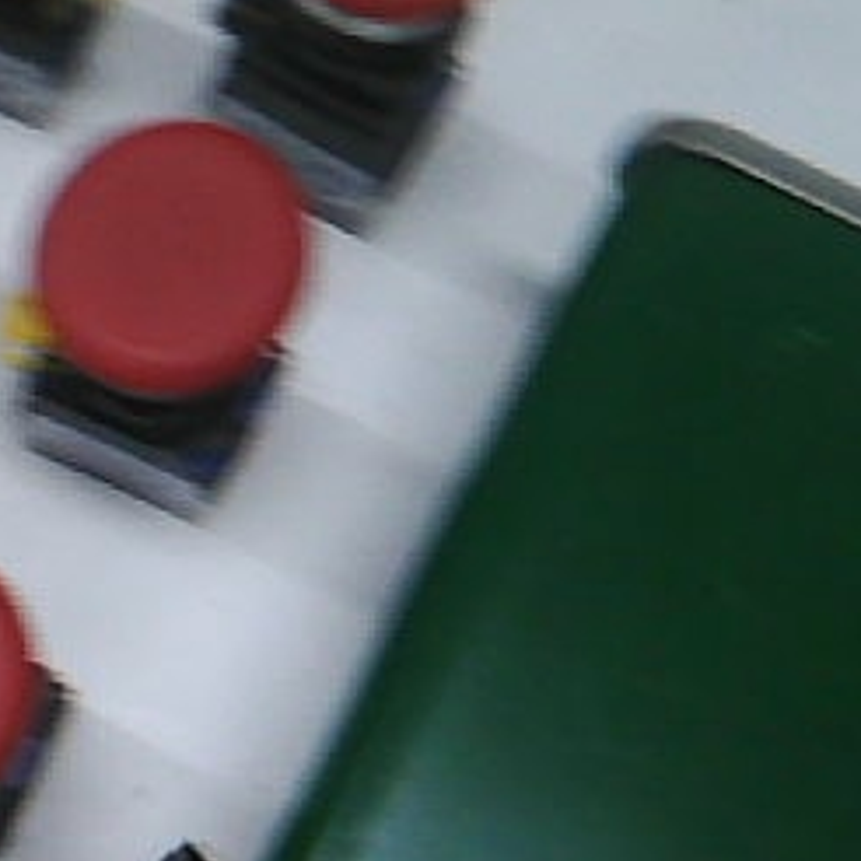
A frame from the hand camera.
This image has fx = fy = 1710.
If I flick the red button @ (169, 285) sideways toward whichever left-or-right border of the image is closest, does it go right or left?
[a] left
[b] right
[a]
Suppose the red button @ (169, 285) moved straight down the image without any sideways drift. Would it end up in the right half of the frame?
[a] yes
[b] no
[b]
